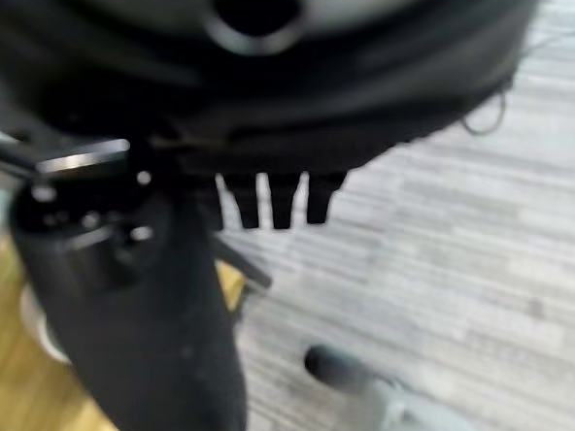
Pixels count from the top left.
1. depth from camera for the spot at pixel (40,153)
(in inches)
approx. 2.4in
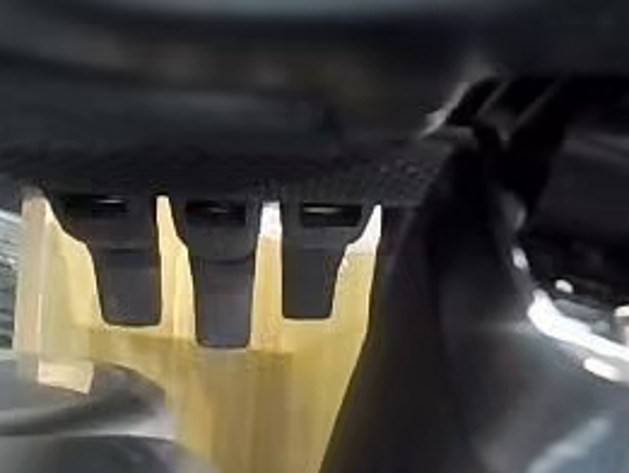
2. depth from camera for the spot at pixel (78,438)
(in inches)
approx. 4.1in
